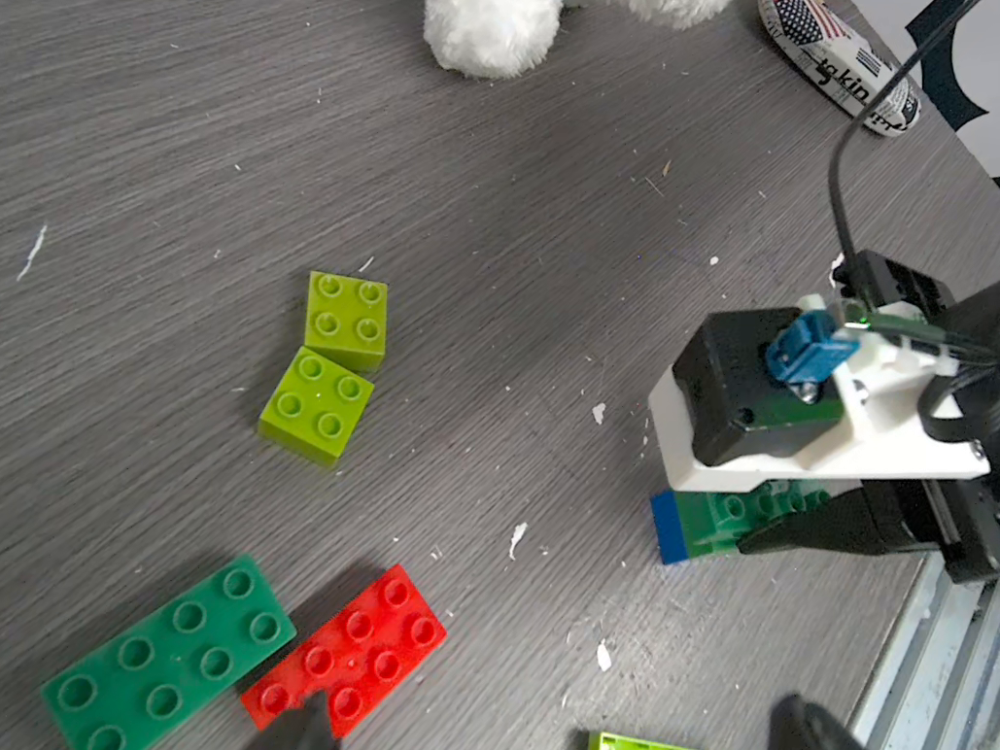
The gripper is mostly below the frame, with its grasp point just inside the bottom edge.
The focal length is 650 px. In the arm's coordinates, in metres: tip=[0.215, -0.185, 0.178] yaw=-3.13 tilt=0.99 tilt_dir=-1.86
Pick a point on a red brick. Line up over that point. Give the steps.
Red brick: pixel (352, 653)
Going straight down, the gripper lands at: (358, 730)
Offset right in the image ≈ -0.005 m
Offset up in the image ≈ 0.022 m
Image right, in the arm's axes = (cos(yaw), sin(yaw)) = (cos(-3.13), sin(-3.13)) = (-1.000, -0.012)
Image up, in the arm's axes = (-sin(yaw), cos(yaw)) = (0.012, -1.000)
Move = offset right * image right + offset up * image up = -0.005 * (-1.000, -0.012) + 0.022 * (0.012, -1.000) = (0.005, -0.022) m
Target = tip + move = (0.215, -0.185) + (0.005, -0.022) = (0.220, -0.207) m
Distance to move = sqrt(0.005^2 + (-0.022)^2) = 0.023 m
Lined up already (within 0.02 m)? 0.023 >= 0.02, so no
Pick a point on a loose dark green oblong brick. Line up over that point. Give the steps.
Loose dark green oblong brick: pixel (168, 669)
Going straight down, the gripper lands at: (358, 730)
Offset right in the image ≈ -0.060 m
Offset up in the image ≈ 0.017 m
Image right, in the arm's axes = (cos(yaw), sin(yaw)) = (cos(-3.13), sin(-3.13)) = (-1.000, -0.012)
Image up, in the arm's axes = (-sin(yaw), cos(yaw)) = (0.012, -1.000)
Move = offset right * image right + offset up * image up = -0.060 * (-1.000, -0.012) + 0.017 * (0.012, -1.000) = (0.060, -0.016) m
Target = tip + move = (0.215, -0.185) + (0.060, -0.016) = (0.275, -0.201) m
Distance to move = sqrt(0.060^2 + (-0.016)^2) = 0.062 m
Lined up already (within 0.02 m)? 0.062 >= 0.02, so no
